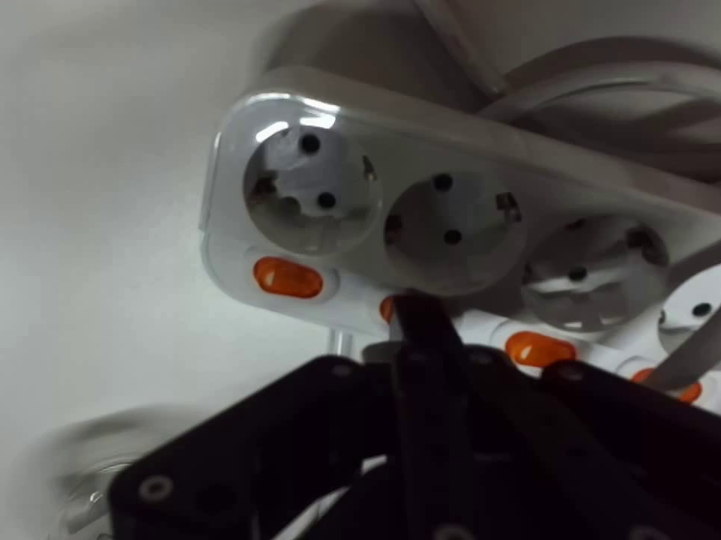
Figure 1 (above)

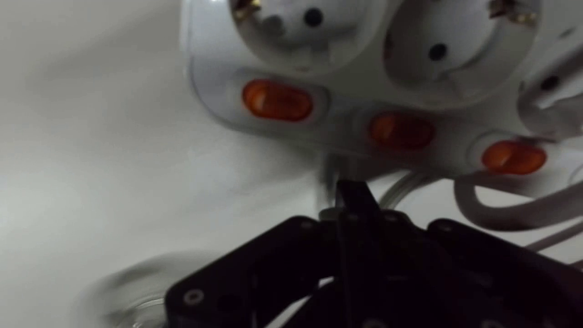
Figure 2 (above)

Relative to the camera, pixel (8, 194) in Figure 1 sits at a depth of 20.6 cm.
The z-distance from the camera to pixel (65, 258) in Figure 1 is 21.7 cm.
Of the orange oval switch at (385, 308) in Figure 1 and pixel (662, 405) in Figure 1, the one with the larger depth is the orange oval switch at (385, 308) in Figure 1.
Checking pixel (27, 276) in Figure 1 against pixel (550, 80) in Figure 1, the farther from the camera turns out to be pixel (27, 276) in Figure 1.
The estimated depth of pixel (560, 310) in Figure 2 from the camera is 8.9 cm.
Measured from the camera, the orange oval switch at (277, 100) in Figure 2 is 11.2 cm away.
